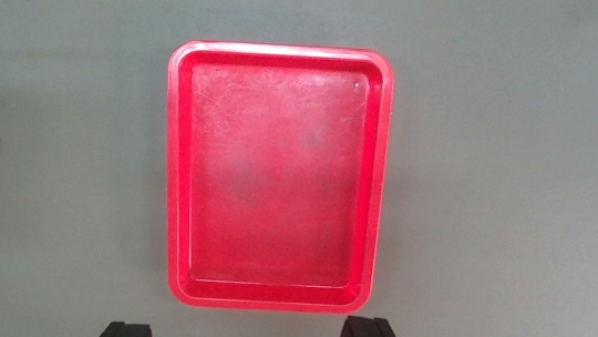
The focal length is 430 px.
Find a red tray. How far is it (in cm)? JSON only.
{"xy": [279, 129], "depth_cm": 53.9}
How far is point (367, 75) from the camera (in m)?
0.520
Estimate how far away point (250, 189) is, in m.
0.557
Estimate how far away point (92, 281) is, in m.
0.590
